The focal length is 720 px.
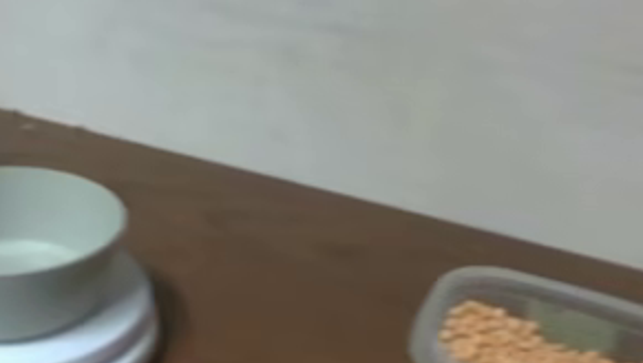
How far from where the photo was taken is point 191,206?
1.881 feet

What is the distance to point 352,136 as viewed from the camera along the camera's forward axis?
626mm

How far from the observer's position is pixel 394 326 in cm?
45.5

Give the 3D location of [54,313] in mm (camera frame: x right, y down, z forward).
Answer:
(-125, 61, 326)

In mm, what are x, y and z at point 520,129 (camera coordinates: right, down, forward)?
(158, -40, 586)

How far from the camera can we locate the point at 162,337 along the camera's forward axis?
412 millimetres

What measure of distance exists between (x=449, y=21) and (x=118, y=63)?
0.300 meters

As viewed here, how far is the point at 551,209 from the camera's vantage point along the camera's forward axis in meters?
0.600

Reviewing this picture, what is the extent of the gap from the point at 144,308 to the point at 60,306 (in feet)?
0.186

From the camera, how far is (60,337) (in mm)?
336

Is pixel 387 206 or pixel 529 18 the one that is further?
pixel 387 206

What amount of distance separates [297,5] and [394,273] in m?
0.237

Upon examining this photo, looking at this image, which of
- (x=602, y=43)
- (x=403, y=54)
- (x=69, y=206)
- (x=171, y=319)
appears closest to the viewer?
(x=69, y=206)

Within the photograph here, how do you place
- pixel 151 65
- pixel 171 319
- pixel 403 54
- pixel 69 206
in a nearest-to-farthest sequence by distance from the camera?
pixel 69 206
pixel 171 319
pixel 403 54
pixel 151 65

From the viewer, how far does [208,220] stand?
557mm

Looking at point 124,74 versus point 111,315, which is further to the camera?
point 124,74

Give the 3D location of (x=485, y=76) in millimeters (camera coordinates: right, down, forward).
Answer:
(128, -81, 580)

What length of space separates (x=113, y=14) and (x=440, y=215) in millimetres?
340

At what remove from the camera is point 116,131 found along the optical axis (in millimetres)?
688

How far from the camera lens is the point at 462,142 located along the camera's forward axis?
60.1 centimetres

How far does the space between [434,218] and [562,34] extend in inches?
6.86

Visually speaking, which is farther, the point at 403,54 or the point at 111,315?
the point at 403,54

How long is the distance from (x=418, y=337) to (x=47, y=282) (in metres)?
0.170
